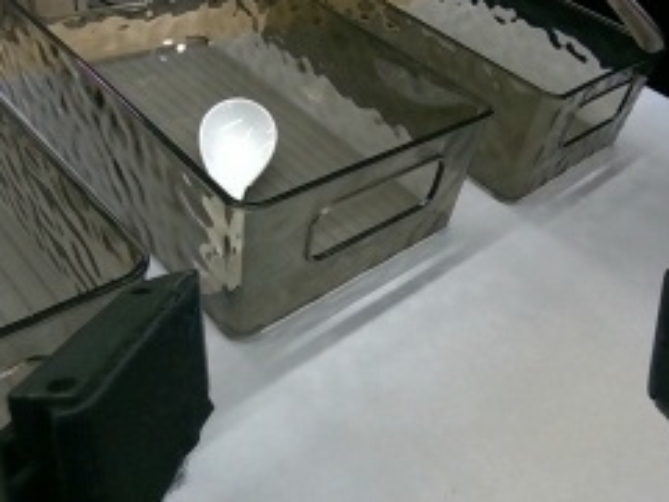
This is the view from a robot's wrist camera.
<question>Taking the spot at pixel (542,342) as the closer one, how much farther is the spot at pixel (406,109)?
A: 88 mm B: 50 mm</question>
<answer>B: 50 mm</answer>
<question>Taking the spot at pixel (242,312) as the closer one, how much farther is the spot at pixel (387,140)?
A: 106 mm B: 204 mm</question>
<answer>A: 106 mm</answer>
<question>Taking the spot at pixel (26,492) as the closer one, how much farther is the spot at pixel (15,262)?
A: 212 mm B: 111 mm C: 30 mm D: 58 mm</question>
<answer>A: 212 mm</answer>
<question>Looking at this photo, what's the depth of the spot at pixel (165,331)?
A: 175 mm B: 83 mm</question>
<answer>B: 83 mm</answer>
